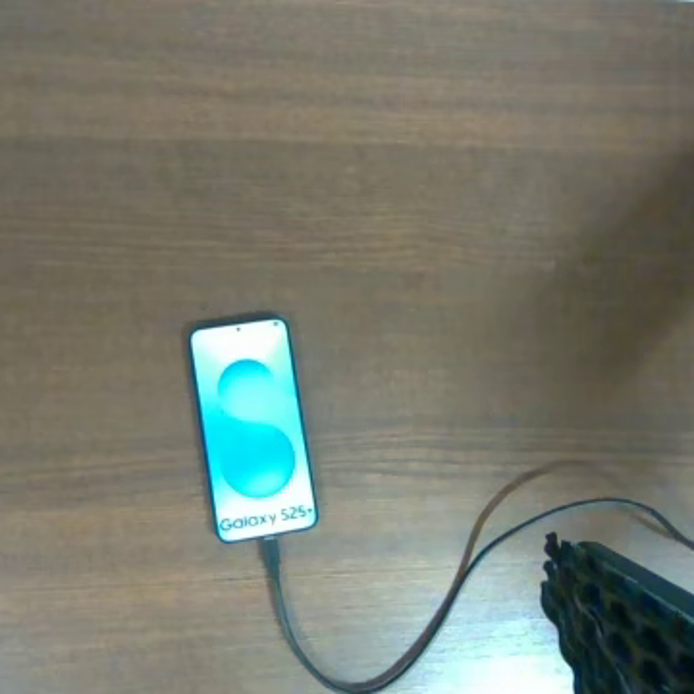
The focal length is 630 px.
<question>How far must you still advance to be level with the phone near 259,465? I need it in inches. Round it. Just the number.</question>
<answer>12</answer>
